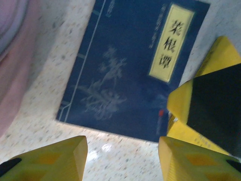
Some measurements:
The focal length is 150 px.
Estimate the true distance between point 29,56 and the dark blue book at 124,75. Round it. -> My estimate is 9 centimetres.
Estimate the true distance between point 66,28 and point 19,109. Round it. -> My estimate is 9 centimetres.
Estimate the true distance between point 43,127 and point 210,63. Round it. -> My estimate is 26 centimetres.
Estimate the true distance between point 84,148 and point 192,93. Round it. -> My estimate is 8 centimetres.
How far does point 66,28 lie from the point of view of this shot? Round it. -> It's roughly 15 centimetres from the lens.
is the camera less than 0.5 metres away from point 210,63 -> Yes.
